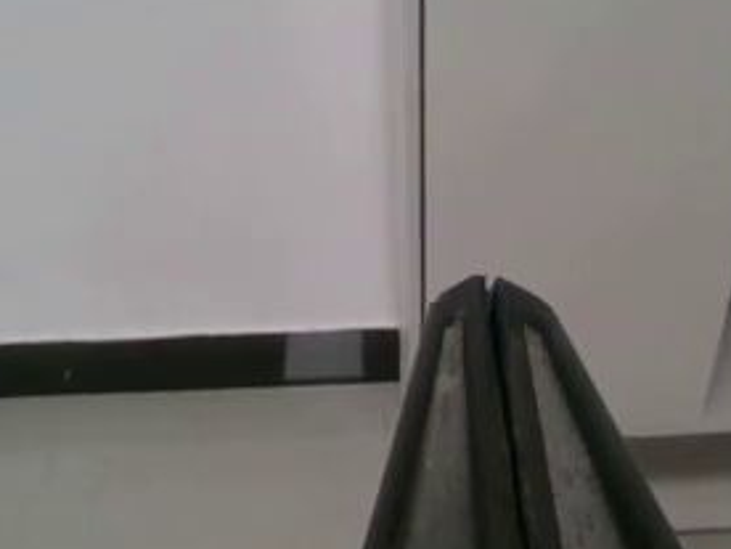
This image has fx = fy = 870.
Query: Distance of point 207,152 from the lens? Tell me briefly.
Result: Point 207,152 has a depth from the camera of 81.4 centimeters.
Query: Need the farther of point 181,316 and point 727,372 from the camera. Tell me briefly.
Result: From the camera's viewpoint, the farther of point 181,316 and point 727,372 is point 181,316.
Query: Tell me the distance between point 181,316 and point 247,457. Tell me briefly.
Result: A straight line from point 181,316 to point 247,457 would be 15.8 centimeters long.
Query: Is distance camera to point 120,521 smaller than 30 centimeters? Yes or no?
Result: no
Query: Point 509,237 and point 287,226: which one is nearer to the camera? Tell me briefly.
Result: Out of point 509,237 and point 287,226, closest to the camera is point 509,237.
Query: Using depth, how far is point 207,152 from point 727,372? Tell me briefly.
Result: The direct distance between point 207,152 and point 727,372 works out to 50.0 centimeters.
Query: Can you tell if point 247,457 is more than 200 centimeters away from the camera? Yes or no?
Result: no
